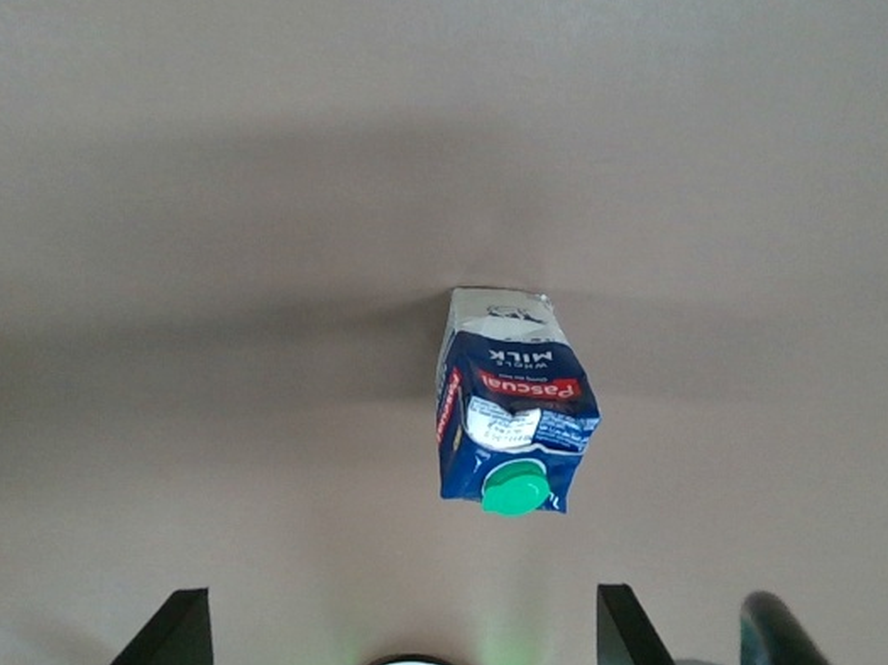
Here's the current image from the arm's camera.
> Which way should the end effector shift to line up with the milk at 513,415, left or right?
right
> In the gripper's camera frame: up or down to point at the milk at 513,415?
up
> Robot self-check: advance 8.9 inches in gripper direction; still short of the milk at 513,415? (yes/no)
no
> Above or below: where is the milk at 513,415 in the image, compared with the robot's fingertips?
above
